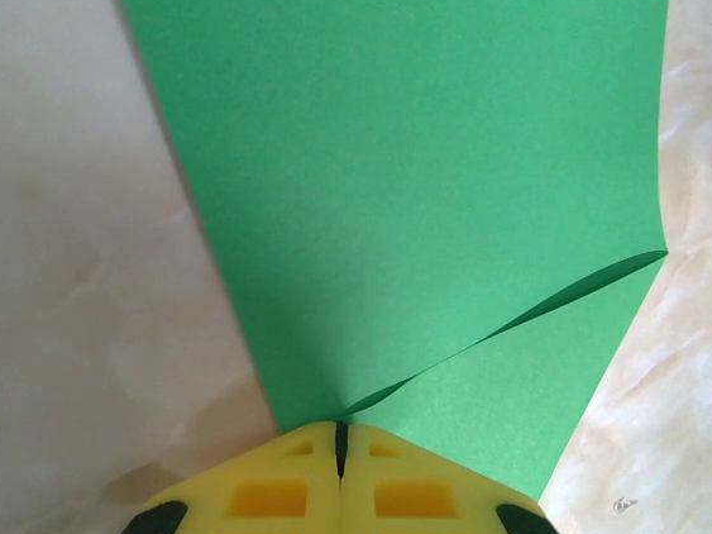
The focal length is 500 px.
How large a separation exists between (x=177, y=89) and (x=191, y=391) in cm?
4.5

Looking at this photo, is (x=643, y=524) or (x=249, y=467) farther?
(x=643, y=524)

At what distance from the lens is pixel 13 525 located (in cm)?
7.2

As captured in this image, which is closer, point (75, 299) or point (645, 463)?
point (75, 299)

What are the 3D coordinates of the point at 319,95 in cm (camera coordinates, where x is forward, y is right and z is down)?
(7.2, -0.5, -2.5)

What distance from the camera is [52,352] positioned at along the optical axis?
6.7cm

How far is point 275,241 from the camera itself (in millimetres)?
76

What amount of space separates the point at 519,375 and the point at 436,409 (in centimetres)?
2.2

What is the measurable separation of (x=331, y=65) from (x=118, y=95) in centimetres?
2.9

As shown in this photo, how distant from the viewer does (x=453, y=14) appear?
0.078 m

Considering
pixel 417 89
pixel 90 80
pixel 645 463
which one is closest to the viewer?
pixel 90 80

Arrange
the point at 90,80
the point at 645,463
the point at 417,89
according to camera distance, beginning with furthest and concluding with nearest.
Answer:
the point at 645,463 → the point at 417,89 → the point at 90,80

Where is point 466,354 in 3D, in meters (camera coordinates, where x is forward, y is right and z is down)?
(0.103, 0.022, 0.018)

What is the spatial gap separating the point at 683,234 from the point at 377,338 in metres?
0.085

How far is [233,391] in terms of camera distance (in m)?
0.081

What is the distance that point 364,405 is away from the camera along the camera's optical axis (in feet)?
0.311

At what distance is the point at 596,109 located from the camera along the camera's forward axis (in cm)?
9.8

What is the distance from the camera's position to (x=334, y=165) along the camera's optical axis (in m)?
0.077

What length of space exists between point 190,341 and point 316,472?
27 mm

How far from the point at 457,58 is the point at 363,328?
1.87 inches

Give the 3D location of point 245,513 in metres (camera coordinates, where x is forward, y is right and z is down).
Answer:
(0.072, -0.016, 0.036)

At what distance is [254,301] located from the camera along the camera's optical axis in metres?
0.078

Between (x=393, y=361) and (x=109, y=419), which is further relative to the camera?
(x=393, y=361)
